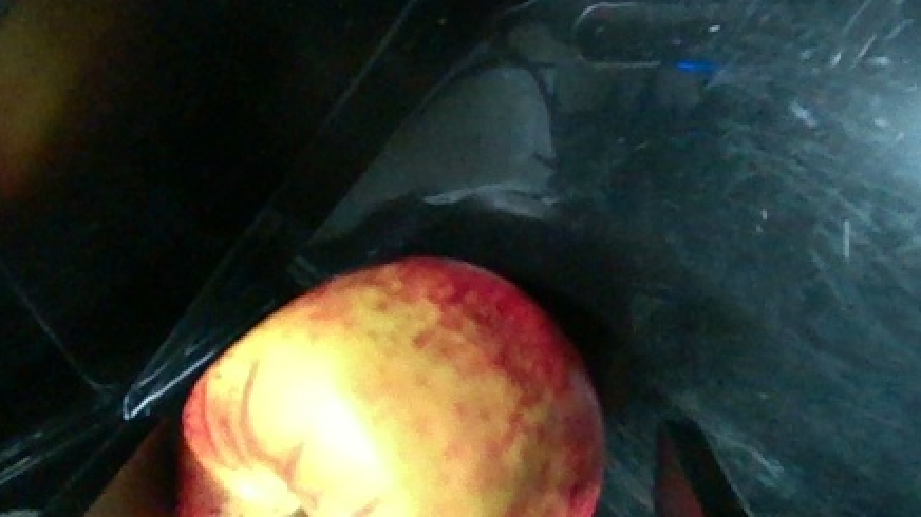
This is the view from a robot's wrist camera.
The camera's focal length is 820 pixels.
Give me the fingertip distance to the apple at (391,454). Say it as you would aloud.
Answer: Five centimetres.
